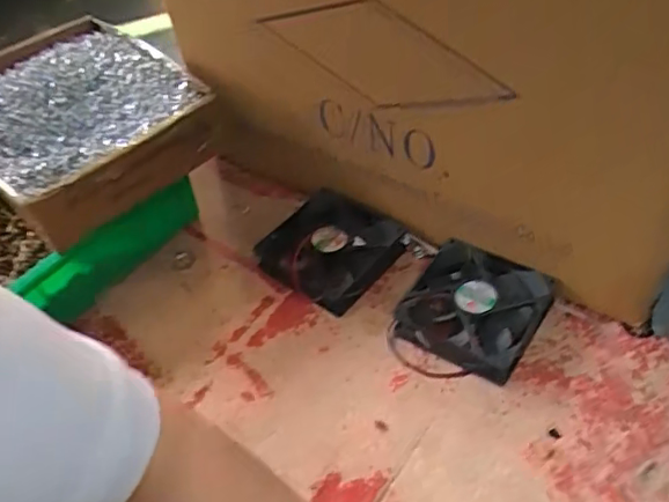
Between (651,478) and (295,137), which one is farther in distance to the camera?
(295,137)

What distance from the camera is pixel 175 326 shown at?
1.732ft

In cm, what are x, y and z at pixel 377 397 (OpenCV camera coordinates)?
(3.1, 10.4, 47.3)

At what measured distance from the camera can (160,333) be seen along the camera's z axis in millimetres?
521

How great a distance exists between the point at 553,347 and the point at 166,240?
33.3 centimetres

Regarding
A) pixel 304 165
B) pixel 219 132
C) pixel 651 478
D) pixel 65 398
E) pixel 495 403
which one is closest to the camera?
pixel 65 398

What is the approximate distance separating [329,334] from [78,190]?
0.21m

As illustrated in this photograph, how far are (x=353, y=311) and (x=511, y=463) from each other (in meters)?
0.17

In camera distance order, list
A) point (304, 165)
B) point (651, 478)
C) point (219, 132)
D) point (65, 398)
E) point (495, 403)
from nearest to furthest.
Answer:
point (65, 398) < point (651, 478) < point (495, 403) < point (219, 132) < point (304, 165)

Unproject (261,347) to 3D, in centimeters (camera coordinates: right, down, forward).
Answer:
(-5.7, 7.5, 51.4)

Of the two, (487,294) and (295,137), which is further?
(295,137)

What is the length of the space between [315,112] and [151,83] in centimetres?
15.5

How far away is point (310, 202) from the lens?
0.59 meters

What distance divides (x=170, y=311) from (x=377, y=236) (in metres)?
0.18

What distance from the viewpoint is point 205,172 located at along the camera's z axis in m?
0.61

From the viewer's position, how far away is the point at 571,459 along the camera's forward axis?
430 millimetres

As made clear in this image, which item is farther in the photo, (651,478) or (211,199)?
(211,199)

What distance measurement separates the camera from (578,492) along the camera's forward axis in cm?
41.5

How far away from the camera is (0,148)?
0.56 meters

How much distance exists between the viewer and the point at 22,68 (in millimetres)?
609

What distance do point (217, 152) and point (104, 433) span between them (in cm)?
36.4

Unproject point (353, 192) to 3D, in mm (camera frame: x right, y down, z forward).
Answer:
(17, -53, 606)

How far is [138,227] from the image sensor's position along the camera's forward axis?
55.0 centimetres
